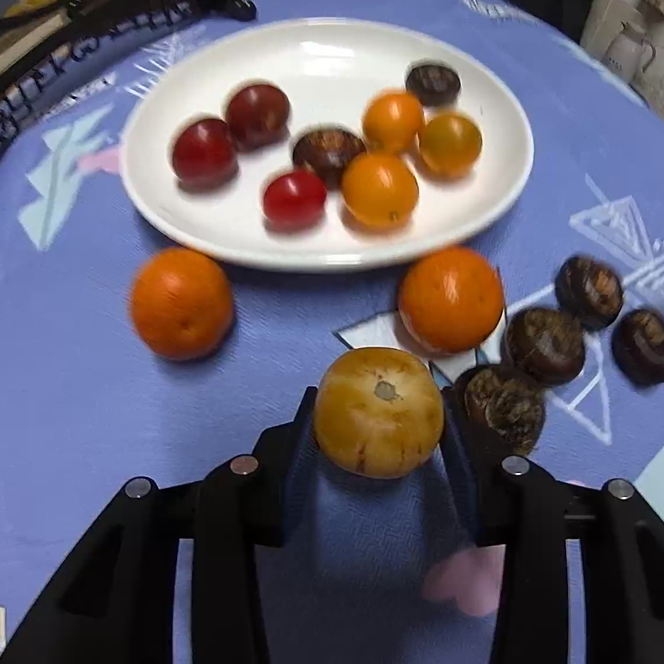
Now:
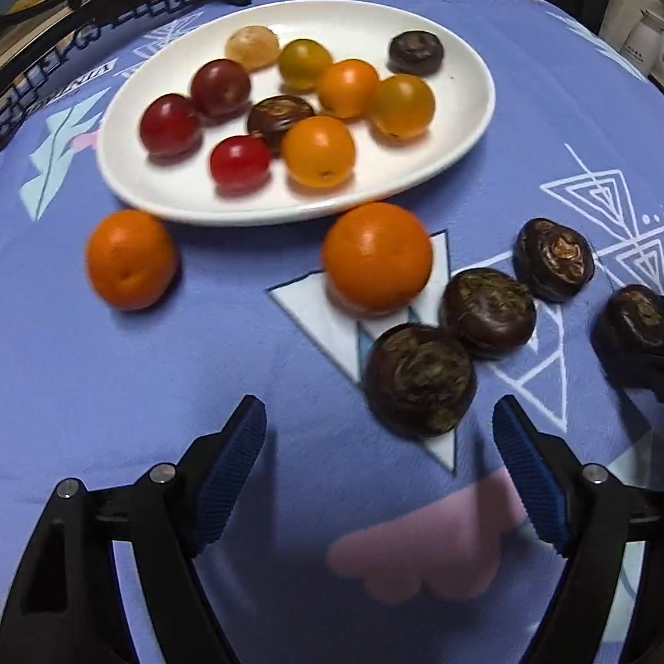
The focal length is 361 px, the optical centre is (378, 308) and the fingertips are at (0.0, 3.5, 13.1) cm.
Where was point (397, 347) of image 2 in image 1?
[483, 388]
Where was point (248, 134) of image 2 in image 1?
[298, 168]
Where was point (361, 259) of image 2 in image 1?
[449, 307]
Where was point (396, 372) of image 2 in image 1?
[486, 411]
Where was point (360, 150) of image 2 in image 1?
[420, 190]
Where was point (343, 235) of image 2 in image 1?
[428, 283]
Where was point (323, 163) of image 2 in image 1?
[388, 204]
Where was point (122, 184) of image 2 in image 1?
[160, 217]
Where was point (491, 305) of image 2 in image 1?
[555, 341]
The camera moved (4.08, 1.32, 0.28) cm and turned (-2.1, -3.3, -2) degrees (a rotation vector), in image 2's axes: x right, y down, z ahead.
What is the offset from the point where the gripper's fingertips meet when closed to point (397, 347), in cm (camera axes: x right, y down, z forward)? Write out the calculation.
Same point in image 1: (483, 388)
Lens distortion: small
With the camera's turn undone = (483, 388) rotated by (2.1, 3.3, 2) degrees = (502, 380)
Disparity in x = 502 − 397 = 105 px
Pixels from centre = 502 − 378 = 124 px
Depth = (focal length × move right − pixels from centre × move ahead) / disparity = (361 × 4.08 − 124 × 0.28) / 105 = (1472.88 − 34.72) / 105 = 1438.16 / 105 = 13.7 cm
Right of the camera = (x − centre x) × depth / focal length = (397 − 378) × 13.7 / 361 = 0.7 cm
Down from the camera = (y − centre y) × depth / focal length = (347 − 308) × 13.7 / 361 = 1.5 cm
From the fingertips = (right, down, depth) − fingertips = (0.7, 1.5, 13.7) − (0.0, 3.5, 13.1) = (0.7, -2.0, 0.6) cm
Would closing now pinch that exact spot? maybe
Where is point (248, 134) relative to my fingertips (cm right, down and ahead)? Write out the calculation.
Same point in image 1: (298, 168)
Lens distortion: too large to triangulate
Depth ≈ 17.1 cm
Right of the camera ≈ -7.1 cm
Down from the camera ≈ -9.5 cm
From the fingertips = (right, down, depth) − fingertips = (-7.1, -9.5, 17.1) − (0.0, 3.5, 13.1) = (-7.1, -13.0, 4.0) cm
Would closing now pinch that exact spot? no
